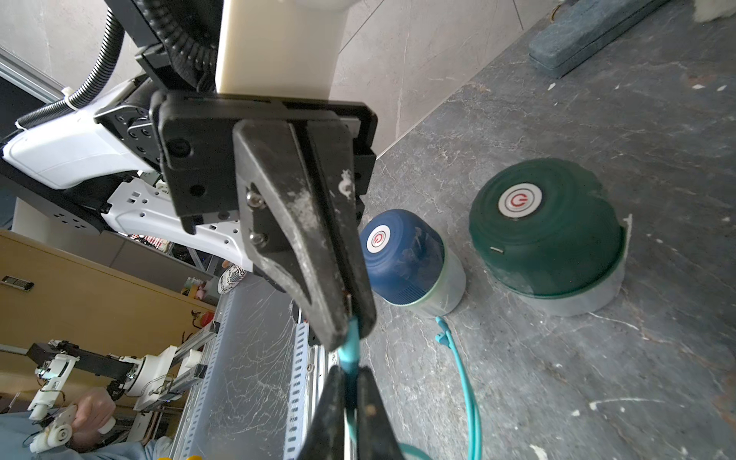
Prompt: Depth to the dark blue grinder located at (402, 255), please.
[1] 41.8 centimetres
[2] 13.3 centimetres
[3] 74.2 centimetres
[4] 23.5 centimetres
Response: 4

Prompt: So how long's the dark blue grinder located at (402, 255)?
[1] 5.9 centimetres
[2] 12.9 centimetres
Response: 2

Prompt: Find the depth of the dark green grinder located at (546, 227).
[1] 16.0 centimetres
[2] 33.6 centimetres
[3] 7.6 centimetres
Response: 1

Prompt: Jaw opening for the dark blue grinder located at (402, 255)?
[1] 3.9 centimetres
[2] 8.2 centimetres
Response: 2

